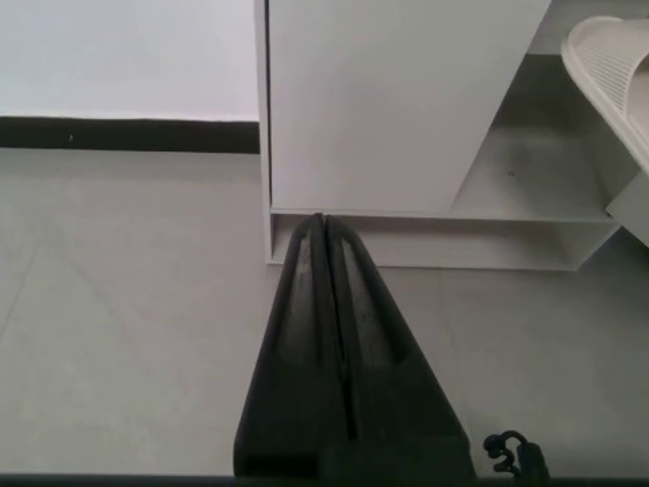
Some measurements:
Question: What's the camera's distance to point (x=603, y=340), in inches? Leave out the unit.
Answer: 30

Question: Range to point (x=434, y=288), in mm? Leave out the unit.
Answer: 781

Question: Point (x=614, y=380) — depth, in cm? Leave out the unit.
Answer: 71

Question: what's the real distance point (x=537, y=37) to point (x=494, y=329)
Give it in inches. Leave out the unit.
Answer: 18

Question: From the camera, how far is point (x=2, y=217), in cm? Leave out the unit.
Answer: 76

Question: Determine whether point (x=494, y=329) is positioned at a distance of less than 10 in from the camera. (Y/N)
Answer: N.

